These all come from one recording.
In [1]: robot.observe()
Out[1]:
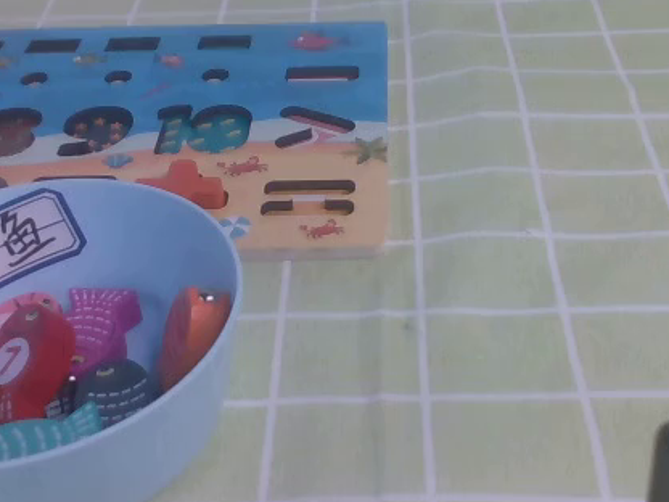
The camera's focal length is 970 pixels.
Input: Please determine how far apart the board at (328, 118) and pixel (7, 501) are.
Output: about 23.5 centimetres
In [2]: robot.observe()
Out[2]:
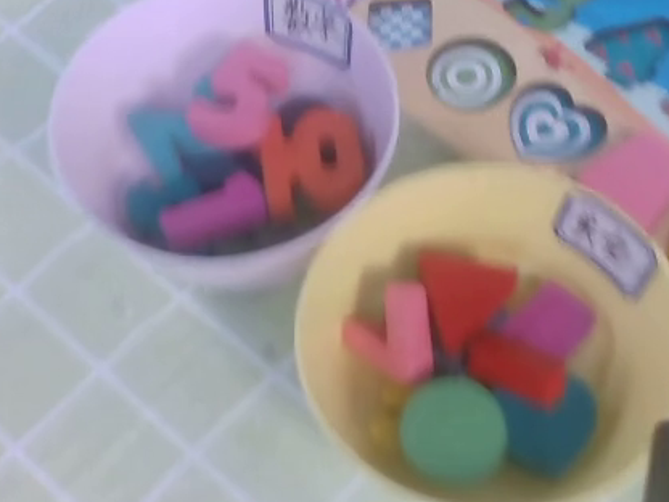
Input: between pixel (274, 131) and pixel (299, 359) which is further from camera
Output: pixel (274, 131)
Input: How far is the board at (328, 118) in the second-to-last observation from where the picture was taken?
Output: about 43.0 centimetres
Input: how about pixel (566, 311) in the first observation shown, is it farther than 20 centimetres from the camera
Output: yes
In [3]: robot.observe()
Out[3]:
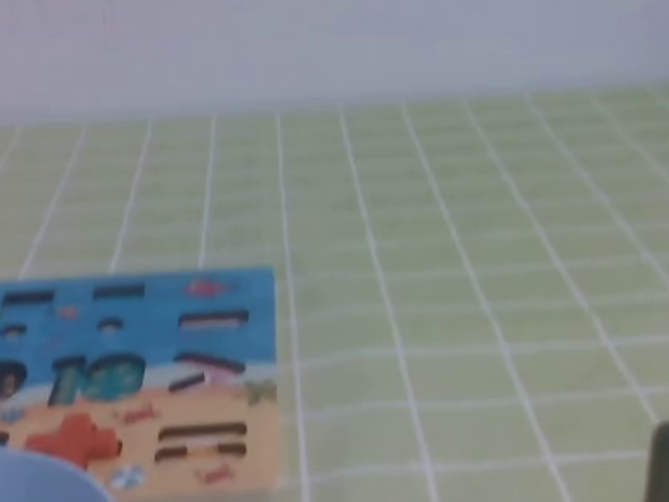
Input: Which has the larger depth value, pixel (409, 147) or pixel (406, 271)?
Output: pixel (409, 147)
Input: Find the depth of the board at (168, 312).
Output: about 48.8 centimetres
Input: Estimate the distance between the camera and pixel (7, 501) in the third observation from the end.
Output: about 24.5 centimetres
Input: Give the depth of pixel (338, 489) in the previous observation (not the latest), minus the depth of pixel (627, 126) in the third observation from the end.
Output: -10.0 centimetres
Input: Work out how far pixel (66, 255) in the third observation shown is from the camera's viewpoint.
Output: about 56.8 centimetres
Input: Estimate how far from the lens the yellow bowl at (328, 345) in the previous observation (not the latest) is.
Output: about 31.6 centimetres
